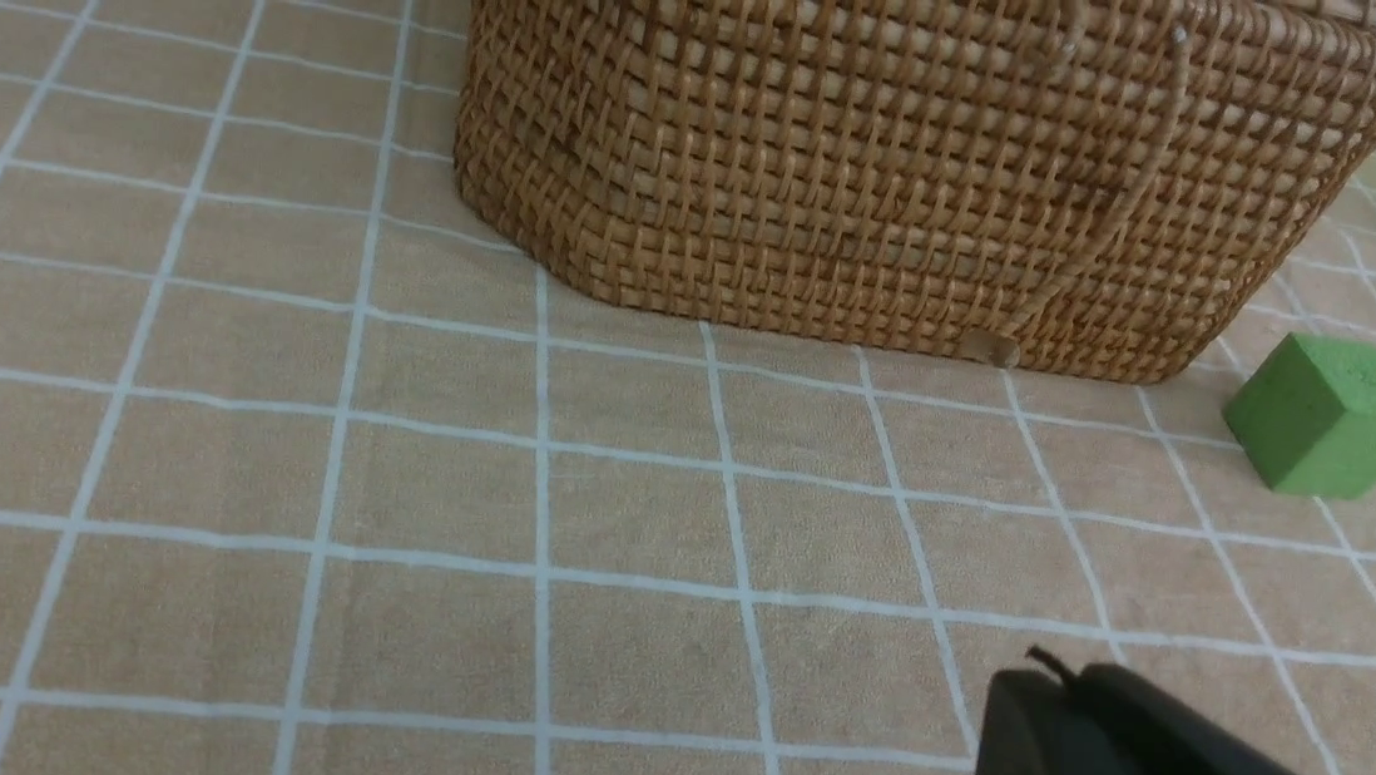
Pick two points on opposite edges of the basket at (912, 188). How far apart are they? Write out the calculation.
Actual span ≈ 24.7 cm
Edge pixels: (458, 191), (1340, 191)
Span in pixels = 1340 - 458 = 882 px
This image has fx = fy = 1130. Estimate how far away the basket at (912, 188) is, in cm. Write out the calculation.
Depth = focal length × actual span / span in pixels = 1130 × 24.7 / 882 = 31.6 cm
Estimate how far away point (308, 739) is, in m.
0.210
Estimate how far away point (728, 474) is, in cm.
28.6
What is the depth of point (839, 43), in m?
0.268
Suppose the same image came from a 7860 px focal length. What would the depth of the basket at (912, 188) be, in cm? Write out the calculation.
Depth = focal length × actual span / span in pixels = 7860 × 24.7 / 882 = 220.1 cm
